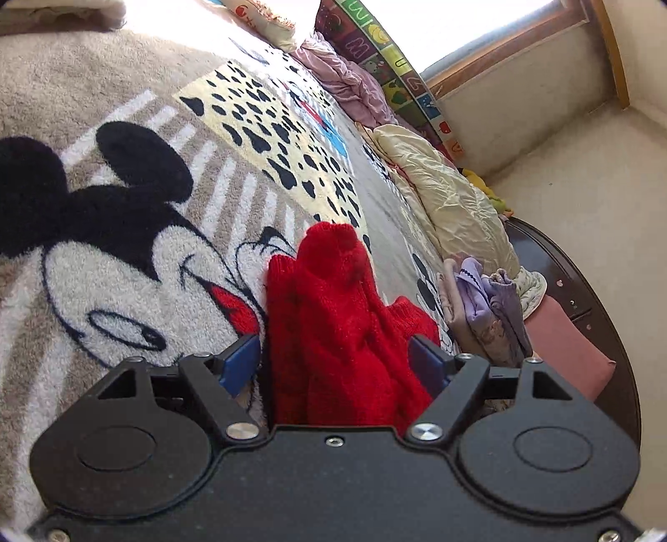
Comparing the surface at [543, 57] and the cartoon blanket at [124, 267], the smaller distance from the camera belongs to the cartoon blanket at [124, 267].
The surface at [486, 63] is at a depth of 1383 millimeters.
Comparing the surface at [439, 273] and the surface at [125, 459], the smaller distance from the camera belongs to the surface at [125, 459].
